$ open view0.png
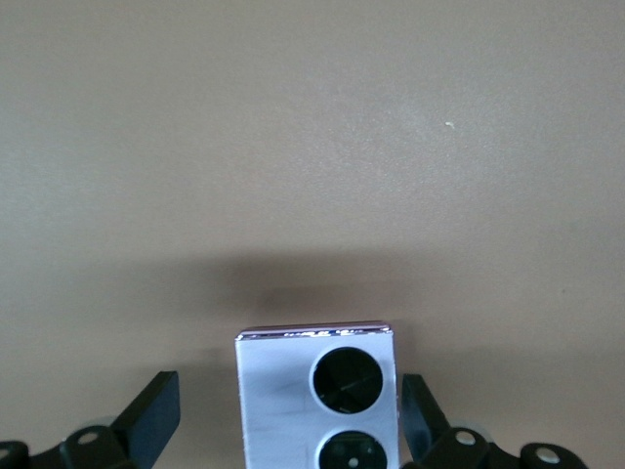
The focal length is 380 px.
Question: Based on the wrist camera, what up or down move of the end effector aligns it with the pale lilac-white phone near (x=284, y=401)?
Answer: Down 0.011 m

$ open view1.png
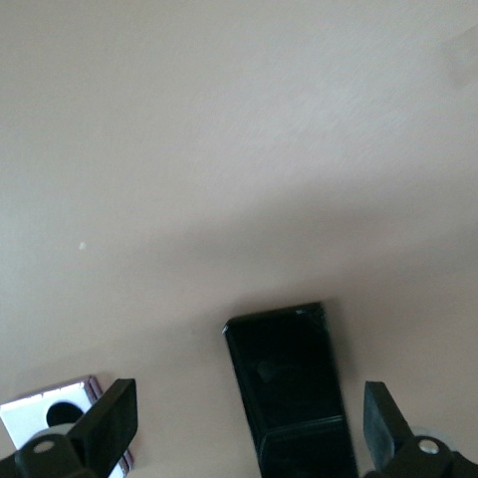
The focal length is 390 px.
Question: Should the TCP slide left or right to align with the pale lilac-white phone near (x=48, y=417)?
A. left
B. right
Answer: A.

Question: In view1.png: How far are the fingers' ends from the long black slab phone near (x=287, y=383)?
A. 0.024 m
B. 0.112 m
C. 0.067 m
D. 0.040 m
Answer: B.

